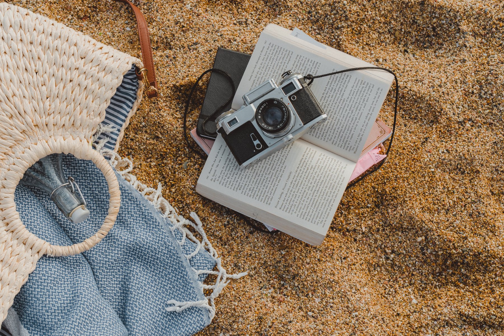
> How much is the width of the open book?
a) 26.7 cm
b) 14.2 cm
c) 7.6 cm
a) 26.7 cm
> Depth of the black camera strap cord from the viewer?
a) 84.2 cm
b) 60.1 cm
b) 60.1 cm
> Checking: how far is the black camera strap cord located at (x=310, y=83) from the open book located at (x=311, y=157)?
a) 10.5 cm
b) 33.7 cm
c) 18.8 cm
a) 10.5 cm
> What would a ruler say the vintage film camera is, lengthwise?
a) 7.1 cm
b) 3.8 cm
c) 13.3 cm
d) 24.9 cm
c) 13.3 cm
